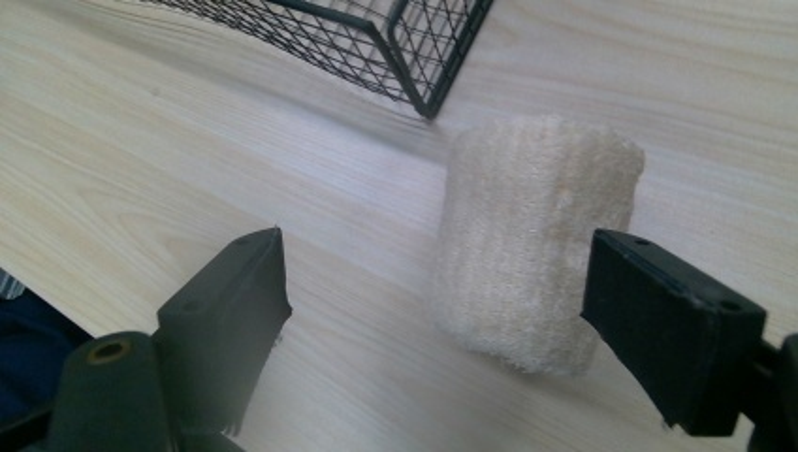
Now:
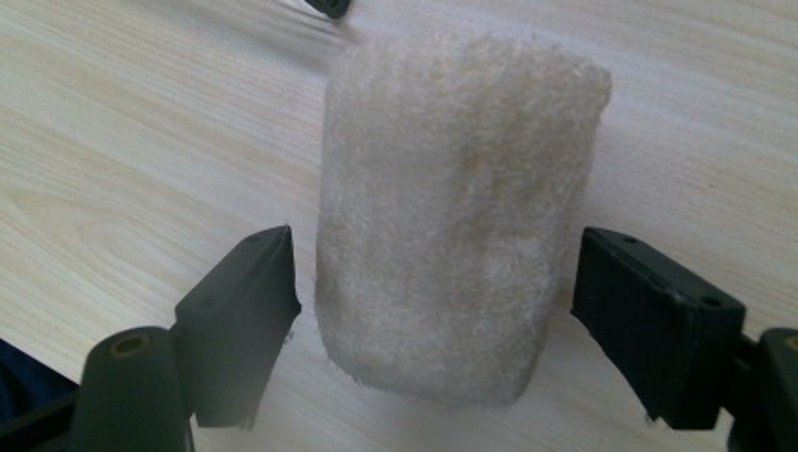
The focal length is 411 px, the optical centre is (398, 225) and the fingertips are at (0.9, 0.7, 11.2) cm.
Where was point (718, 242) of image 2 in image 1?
[725, 275]
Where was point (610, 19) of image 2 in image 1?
[623, 121]
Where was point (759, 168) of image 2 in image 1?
[748, 220]
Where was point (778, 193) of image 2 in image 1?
[766, 238]
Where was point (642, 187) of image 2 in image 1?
[660, 234]
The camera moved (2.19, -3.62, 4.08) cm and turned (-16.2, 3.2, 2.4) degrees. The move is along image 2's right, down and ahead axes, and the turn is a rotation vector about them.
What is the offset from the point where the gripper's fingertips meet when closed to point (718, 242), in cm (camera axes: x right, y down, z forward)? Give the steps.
Same point in image 1: (725, 275)
Lens distortion: small
Without the rotation = (725, 275) rotated by (16.2, -3.2, -2.4) degrees = (691, 145)
Disparity in y = 145 − 242 = -97 px
Pixels from centre = 145 − 225 = -80 px
Depth = (focal length × move down − pixels from centre × move ahead) / disparity = (411 × (-3.62) − (-80) × 4.08) / (-97) = (-1487.82 − (-326.4)) / (-97) = -1161.42 / (-97) = 12.0 cm
Right of the camera ≈ 9.5 cm
Down from the camera ≈ 0.5 cm
From the fingertips = (right, down, depth) − fingertips = (9.5, 0.5, 12.0) − (0.9, 0.7, 11.2) = (8.6, -0.2, 0.8) cm
Between the fingers? no
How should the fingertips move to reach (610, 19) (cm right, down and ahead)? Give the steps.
Same point in image 1: (623, 121)
Lens distortion: small
Without the rotation = (623, 121) rotated by (16.2, -3.2, -2.4) degrees = (612, -21)
Disparity in y = -21 − 19 = -40 px
Pixels from centre = -21 − 225 = -246 px
Depth = (focal length × move down − pixels from centre × move ahead) / disparity = (411 × (-3.62) − (-246) × 4.08) / (-40) = (-1487.82 − (-1003.68)) / (-40) = -484.14 / (-40) = 12.1 cm
Right of the camera = (x − centre x) × depth / focal length = (610 − 398) × 12.1 / 411 = 6.2 cm
Down from the camera = (y − centre y) × depth / focal length = (19 − 225) × 12.1 / 411 = -6.1 cm
From the fingertips = (right, down, depth) − fingertips = (6.2, -6.1, 12.1) − (0.9, 0.7, 11.2) = (5.3, -6.8, 0.9) cm
Between the fingers? no
